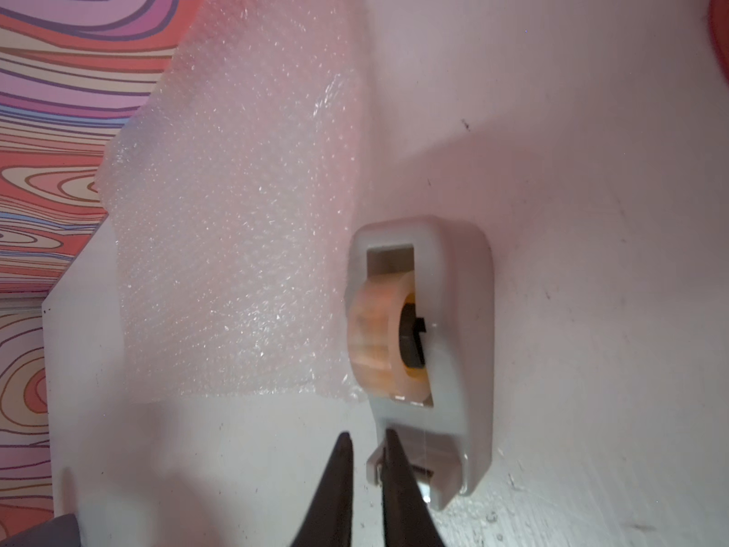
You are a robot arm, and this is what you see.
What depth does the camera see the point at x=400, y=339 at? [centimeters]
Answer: 12
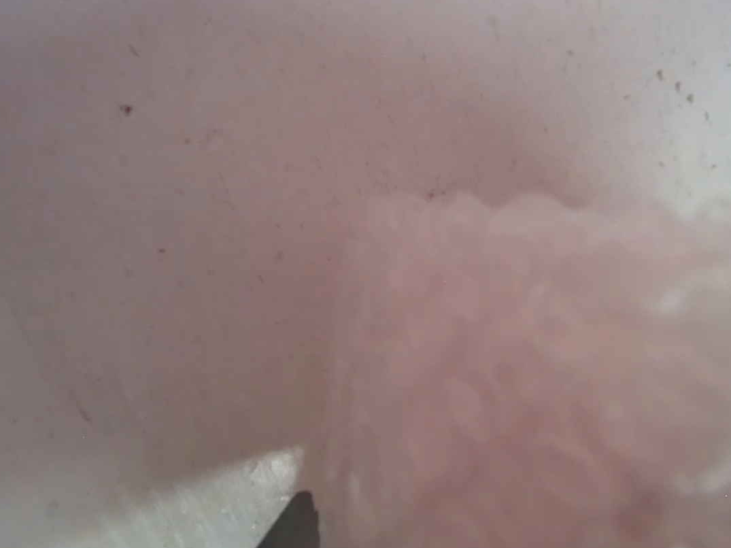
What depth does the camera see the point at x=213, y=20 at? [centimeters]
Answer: 9
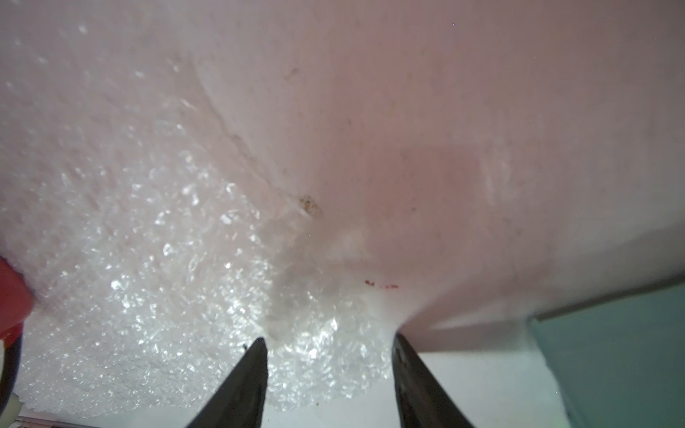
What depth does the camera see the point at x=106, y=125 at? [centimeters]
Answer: 8
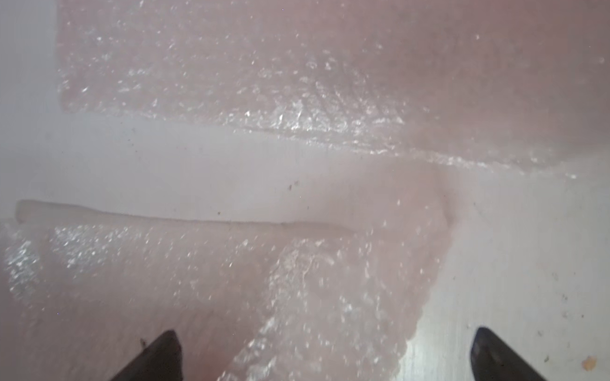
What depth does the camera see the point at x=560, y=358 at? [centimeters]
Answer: 17
